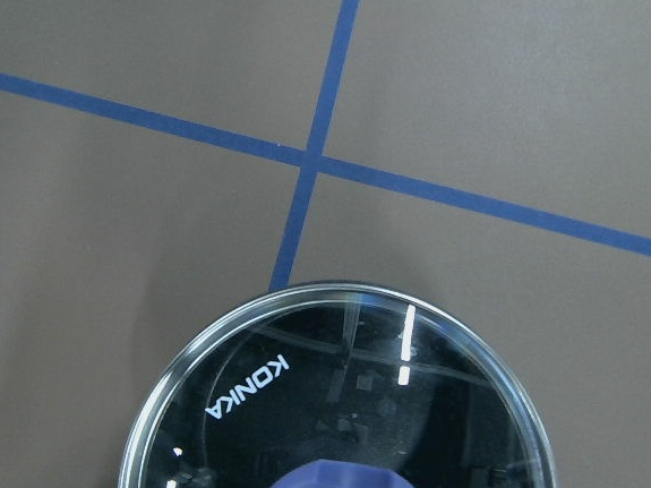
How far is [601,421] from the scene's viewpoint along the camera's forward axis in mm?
300

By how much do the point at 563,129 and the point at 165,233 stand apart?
0.24m

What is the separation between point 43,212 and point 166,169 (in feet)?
0.25

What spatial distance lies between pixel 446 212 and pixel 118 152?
0.20 m

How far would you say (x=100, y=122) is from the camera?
0.31 m

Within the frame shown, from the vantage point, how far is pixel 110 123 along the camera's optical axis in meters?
0.31

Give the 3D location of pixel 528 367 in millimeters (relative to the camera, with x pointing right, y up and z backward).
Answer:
(117, -71, -302)

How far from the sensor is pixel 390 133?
0.31m

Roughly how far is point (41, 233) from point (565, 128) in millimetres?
315

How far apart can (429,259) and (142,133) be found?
18.5 centimetres

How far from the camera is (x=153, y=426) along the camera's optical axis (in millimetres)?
218

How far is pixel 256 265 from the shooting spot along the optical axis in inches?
12.04

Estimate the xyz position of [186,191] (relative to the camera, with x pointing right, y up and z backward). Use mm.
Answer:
(-82, 31, -309)

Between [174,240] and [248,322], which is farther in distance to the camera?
[174,240]

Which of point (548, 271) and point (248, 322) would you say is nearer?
point (248, 322)

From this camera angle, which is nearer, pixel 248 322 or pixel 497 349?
pixel 248 322

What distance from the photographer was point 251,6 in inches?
12.54

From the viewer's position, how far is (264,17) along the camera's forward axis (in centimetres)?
31.8

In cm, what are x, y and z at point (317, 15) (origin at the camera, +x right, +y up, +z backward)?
(-0.5, 13.7, -31.8)

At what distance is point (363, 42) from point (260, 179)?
103mm

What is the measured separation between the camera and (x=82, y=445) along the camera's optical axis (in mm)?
297
